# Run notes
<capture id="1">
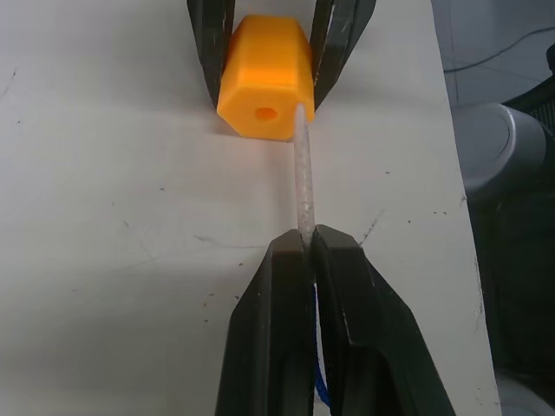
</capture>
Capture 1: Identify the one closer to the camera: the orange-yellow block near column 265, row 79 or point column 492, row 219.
The orange-yellow block near column 265, row 79

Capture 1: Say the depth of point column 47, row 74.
4.8 inches

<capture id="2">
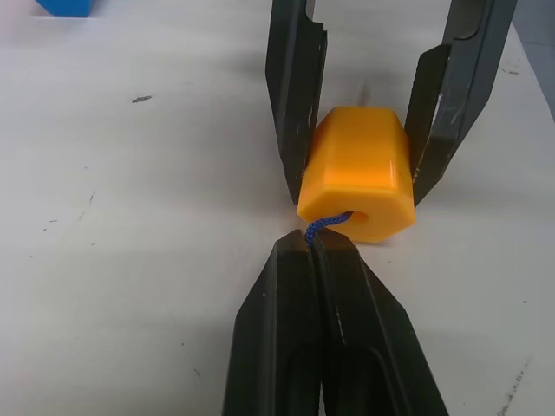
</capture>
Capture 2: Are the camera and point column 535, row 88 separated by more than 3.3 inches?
Yes

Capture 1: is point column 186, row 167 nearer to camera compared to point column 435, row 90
Yes

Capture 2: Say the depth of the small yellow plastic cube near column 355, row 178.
3.4 inches

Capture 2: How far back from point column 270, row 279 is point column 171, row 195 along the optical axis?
1.7 inches

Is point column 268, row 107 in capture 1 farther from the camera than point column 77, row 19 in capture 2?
No

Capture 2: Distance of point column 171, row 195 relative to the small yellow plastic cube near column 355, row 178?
2.5 inches

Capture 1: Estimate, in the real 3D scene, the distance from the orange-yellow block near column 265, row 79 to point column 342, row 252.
2.2 inches

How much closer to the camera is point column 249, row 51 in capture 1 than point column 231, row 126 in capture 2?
1.1 inches

